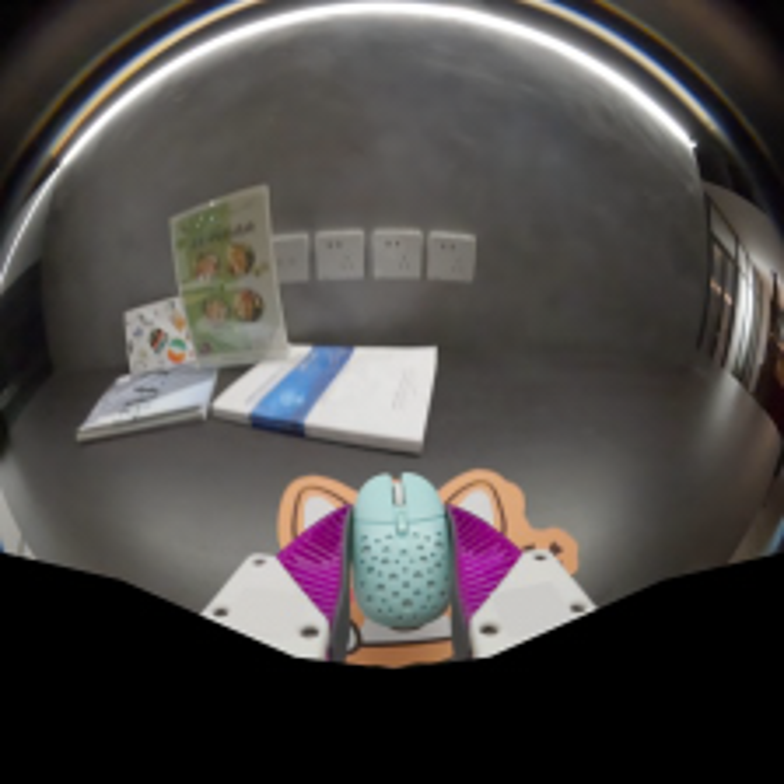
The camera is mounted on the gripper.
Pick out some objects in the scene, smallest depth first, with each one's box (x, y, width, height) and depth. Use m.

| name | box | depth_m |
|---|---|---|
| orange cartoon mouse pad | [276, 469, 302, 199] | 0.286 |
| white wall socket | [273, 234, 39, 50] | 0.504 |
| white wall socket | [315, 231, 49, 49] | 0.513 |
| white wall socket | [371, 228, 53, 52] | 0.517 |
| white patterned card | [126, 298, 70, 76] | 0.519 |
| white wall socket | [427, 231, 49, 53] | 0.522 |

